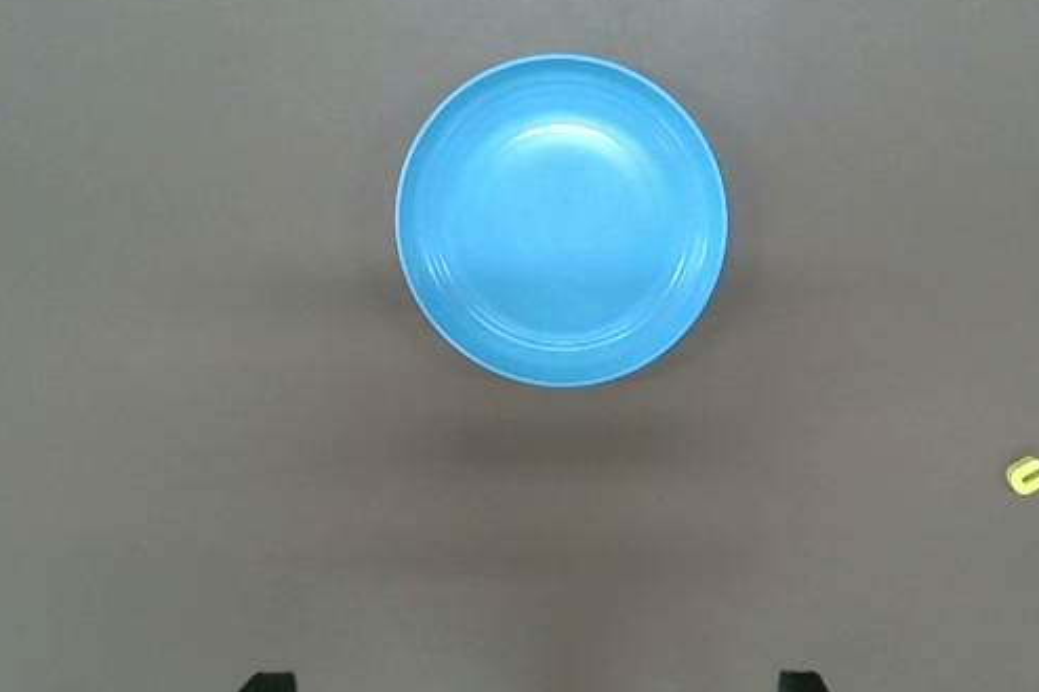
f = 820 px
Query: Do you know how wide the blue plate is? (Unit: centimeters)
Result: 19.7 cm.
Query: Looking at this photo, what's the depth of the blue plate? (Unit: centimeters)
Result: 49.7 cm.
